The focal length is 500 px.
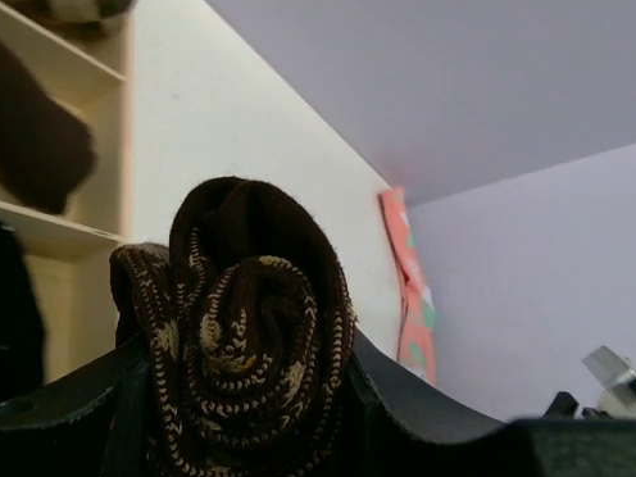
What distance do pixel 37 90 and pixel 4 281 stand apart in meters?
0.100

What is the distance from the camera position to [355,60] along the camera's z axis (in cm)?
63.6

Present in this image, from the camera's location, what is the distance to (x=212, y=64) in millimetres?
507

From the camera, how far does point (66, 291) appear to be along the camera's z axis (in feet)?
0.962

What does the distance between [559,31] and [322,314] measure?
0.640 metres

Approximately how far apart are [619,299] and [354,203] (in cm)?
43.9

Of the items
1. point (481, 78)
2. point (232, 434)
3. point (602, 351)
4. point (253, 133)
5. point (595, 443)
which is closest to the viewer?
point (595, 443)

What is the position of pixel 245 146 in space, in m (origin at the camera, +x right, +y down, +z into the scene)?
(-0.076, -0.095, 0.524)

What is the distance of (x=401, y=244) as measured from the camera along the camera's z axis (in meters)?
0.858

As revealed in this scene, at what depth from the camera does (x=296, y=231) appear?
0.115 m

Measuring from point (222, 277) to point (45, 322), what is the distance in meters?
0.224

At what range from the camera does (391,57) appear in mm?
635

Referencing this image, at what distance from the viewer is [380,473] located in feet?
0.232

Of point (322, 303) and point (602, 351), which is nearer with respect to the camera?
point (322, 303)

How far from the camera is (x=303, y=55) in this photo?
62.1 centimetres

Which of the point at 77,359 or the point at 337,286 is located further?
the point at 77,359

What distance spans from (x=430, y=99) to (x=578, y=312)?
1.369 feet

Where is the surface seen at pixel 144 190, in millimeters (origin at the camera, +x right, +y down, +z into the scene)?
(-134, -37, 380)

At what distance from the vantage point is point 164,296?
11.0 centimetres

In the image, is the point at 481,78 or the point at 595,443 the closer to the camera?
the point at 595,443

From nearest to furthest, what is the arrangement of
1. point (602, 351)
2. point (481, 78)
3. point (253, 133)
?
1. point (602, 351)
2. point (253, 133)
3. point (481, 78)

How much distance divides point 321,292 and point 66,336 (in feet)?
0.781

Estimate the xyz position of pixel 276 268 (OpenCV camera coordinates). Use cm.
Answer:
(-0.9, 0.6, 10.7)
